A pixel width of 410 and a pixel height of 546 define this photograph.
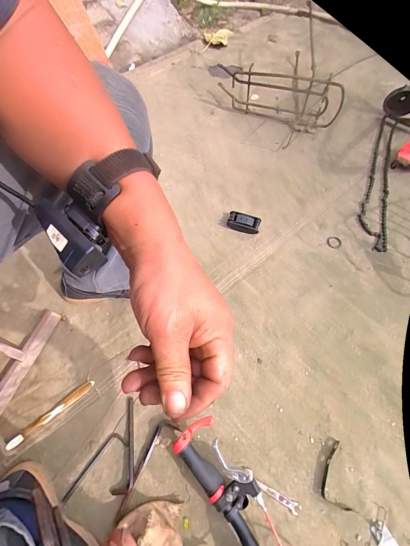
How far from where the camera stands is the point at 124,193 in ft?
0.703

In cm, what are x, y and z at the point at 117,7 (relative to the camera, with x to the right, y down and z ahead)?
(-33.6, -102.4, 107.7)

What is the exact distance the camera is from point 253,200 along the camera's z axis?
78.6 centimetres

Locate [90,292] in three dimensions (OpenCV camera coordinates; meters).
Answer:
(-0.246, 0.041, 0.600)

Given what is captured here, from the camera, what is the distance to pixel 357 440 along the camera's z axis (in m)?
0.553

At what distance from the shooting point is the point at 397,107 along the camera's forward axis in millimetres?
810

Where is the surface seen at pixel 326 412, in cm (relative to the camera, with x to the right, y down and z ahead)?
(25.0, 28.8, 57.7)

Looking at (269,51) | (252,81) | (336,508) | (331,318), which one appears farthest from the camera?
(269,51)

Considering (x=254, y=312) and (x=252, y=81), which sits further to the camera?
(x=252, y=81)

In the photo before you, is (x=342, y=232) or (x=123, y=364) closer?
(x=123, y=364)

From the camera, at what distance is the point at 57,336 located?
0.635 metres

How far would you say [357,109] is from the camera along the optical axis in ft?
2.845

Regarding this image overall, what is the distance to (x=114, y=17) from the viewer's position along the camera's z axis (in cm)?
104.8

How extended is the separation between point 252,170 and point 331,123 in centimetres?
29.2

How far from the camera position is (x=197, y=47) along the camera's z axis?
105.3cm

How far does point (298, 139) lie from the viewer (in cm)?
84.8

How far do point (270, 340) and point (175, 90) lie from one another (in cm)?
86.2

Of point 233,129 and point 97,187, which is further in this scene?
point 233,129

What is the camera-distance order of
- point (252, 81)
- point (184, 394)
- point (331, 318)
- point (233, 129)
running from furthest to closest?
point (233, 129)
point (252, 81)
point (331, 318)
point (184, 394)

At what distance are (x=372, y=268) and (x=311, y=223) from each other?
0.187 m

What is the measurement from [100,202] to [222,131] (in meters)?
0.810

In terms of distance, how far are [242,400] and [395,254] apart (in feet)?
1.704

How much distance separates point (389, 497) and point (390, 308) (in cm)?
36.9
